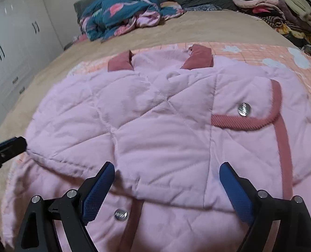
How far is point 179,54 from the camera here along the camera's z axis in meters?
0.292

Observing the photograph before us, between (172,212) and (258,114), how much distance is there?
0.119 metres

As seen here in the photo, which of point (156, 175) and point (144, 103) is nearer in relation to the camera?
point (156, 175)

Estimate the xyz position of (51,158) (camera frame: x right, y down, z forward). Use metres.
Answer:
(-0.119, 0.037, 0.129)

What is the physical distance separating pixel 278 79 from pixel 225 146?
154 millimetres

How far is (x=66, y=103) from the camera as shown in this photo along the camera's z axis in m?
0.187

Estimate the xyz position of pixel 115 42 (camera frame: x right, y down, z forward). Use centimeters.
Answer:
(-23.3, -46.5, 68.2)

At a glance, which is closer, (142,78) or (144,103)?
(144,103)

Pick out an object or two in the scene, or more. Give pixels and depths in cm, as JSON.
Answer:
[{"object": "silver snap", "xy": [244, 108], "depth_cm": 11.6}]

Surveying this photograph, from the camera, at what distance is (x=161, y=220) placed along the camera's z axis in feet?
0.351

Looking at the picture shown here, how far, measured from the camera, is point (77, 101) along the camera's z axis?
0.586 feet

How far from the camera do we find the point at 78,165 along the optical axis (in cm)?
12.1

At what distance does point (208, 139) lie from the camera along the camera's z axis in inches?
4.58

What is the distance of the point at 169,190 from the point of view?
0.103 m

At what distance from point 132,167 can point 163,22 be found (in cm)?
99.9

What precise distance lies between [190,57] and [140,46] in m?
0.315

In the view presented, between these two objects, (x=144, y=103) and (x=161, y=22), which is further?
(x=161, y=22)

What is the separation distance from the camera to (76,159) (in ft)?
0.400
